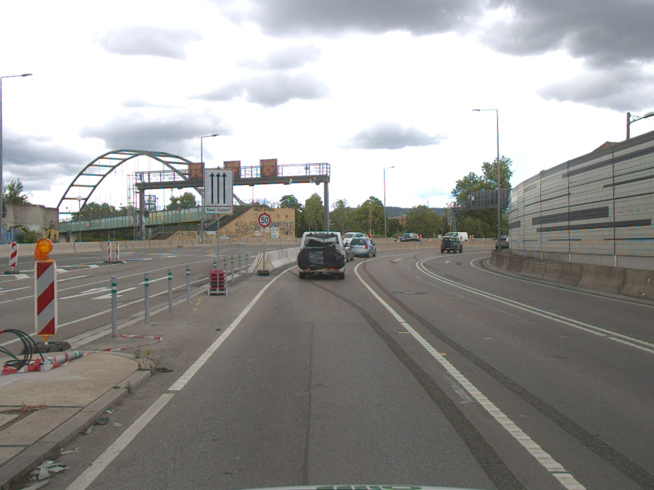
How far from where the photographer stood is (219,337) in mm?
10959

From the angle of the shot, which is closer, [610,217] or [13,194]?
[610,217]

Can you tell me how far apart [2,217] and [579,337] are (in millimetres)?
47726

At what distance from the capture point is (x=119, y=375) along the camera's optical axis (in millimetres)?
7454

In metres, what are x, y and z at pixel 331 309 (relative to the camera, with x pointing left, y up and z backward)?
(-0.10, -1.46, -15.78)

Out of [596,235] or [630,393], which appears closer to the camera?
[630,393]

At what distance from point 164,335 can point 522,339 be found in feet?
19.8

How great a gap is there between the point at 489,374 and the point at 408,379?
1128mm

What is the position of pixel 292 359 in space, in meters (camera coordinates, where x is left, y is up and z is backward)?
(0.46, -1.47, -8.93)

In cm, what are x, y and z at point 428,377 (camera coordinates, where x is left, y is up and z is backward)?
(-121, -150, -781)

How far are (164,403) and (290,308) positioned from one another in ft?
31.0

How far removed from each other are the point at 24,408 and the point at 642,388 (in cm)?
632

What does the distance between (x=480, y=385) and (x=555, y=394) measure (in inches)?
32.2

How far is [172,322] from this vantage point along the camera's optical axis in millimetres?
13100

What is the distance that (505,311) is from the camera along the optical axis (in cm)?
1557

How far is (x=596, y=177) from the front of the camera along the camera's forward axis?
2681 cm

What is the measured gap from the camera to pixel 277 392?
7.00 m

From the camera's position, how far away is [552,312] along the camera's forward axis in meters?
15.4

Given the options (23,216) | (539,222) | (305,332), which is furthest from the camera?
(23,216)

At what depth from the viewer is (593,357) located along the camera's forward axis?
923 centimetres

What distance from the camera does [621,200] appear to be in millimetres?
24468

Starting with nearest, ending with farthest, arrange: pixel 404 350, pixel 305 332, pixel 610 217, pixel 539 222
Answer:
pixel 404 350 < pixel 305 332 < pixel 610 217 < pixel 539 222

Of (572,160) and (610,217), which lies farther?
(572,160)
